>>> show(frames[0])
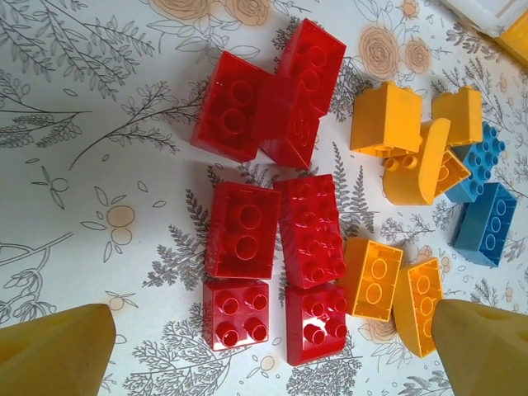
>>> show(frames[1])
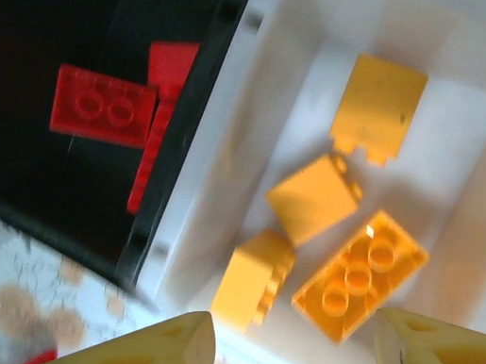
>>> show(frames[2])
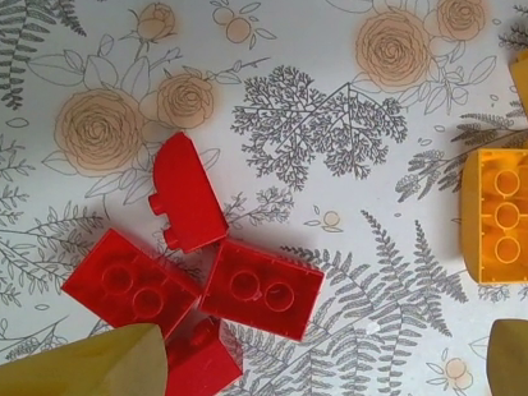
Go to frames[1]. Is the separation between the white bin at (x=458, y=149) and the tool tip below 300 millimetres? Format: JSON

{"result": true}

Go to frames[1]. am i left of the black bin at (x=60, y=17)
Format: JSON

{"result": false}

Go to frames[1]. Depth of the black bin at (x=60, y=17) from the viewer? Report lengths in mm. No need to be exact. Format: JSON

{"result_mm": 185}

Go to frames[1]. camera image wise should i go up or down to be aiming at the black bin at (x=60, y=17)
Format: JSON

{"result": "up"}

